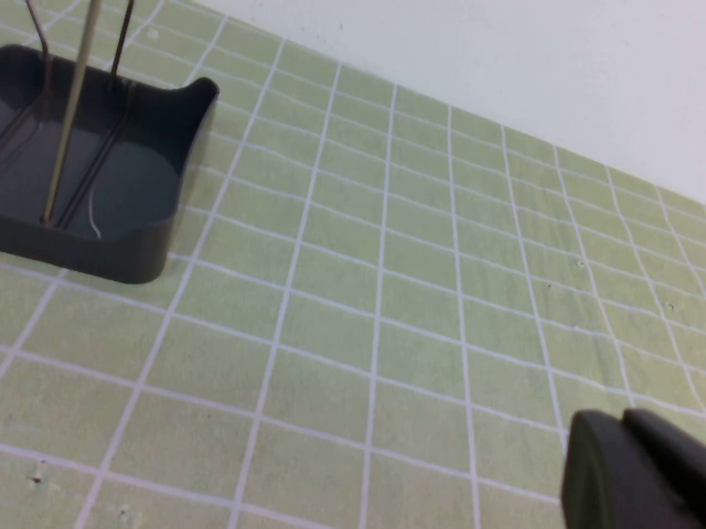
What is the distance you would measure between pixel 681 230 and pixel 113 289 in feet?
1.466

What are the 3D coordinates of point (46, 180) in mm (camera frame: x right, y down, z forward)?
(-147, -48, 327)

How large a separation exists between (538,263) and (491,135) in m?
0.150

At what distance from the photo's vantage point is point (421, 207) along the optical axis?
428 mm

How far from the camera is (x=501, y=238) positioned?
0.437 metres

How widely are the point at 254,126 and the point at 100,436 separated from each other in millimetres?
239

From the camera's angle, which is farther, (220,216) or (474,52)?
(474,52)

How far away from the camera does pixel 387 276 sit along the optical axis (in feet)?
1.205

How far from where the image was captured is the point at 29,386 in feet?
0.810

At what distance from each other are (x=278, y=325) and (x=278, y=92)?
215 millimetres

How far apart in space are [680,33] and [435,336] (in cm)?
32.7

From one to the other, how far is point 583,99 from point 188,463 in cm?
43.4

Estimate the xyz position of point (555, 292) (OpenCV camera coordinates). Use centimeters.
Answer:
(12.7, 0.8, 41.6)

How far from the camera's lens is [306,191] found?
0.395 meters

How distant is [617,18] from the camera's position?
49.4cm

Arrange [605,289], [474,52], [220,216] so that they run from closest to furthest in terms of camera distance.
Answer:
[220,216] < [605,289] < [474,52]

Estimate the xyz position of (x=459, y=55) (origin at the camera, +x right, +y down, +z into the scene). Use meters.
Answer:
(0.084, -0.174, 0.521)

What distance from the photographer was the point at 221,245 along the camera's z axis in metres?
0.336

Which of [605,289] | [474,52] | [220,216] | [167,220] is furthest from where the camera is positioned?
[474,52]

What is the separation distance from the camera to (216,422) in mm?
264

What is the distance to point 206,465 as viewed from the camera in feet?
0.822

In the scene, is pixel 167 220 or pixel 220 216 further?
pixel 220 216

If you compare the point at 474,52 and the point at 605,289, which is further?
the point at 474,52
